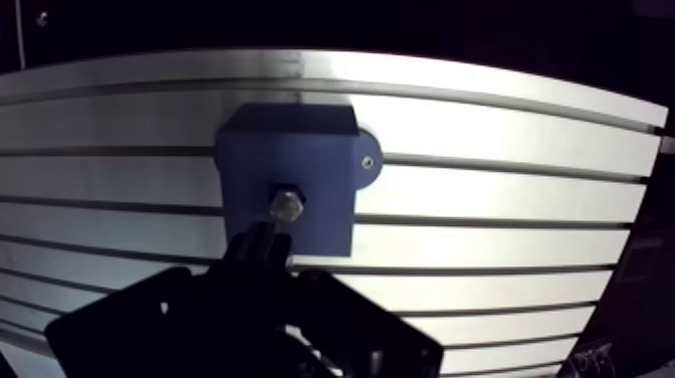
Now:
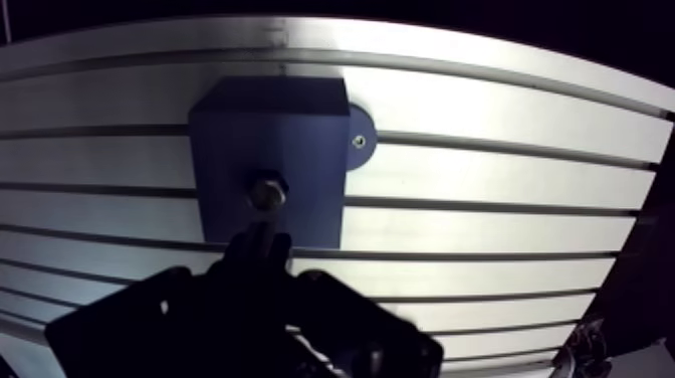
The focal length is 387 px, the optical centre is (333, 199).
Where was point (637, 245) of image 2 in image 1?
[642, 268]
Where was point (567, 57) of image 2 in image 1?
[556, 81]
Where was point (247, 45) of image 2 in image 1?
[266, 75]
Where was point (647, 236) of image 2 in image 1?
[652, 259]
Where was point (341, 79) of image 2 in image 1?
[350, 107]
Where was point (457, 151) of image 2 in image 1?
[457, 171]
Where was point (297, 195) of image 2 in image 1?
[313, 208]
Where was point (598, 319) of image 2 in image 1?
[606, 343]
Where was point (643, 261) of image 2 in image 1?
[649, 282]
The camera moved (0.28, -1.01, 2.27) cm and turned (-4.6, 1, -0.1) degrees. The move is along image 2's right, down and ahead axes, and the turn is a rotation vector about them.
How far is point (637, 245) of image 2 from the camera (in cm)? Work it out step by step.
In image 1: (642, 268)
Lens distortion: too large to triangulate
Depth ≈ 159.1 cm
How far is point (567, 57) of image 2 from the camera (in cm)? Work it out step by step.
In image 1: (556, 81)
Lens distortion: too large to triangulate
Depth ≈ 21.3 cm
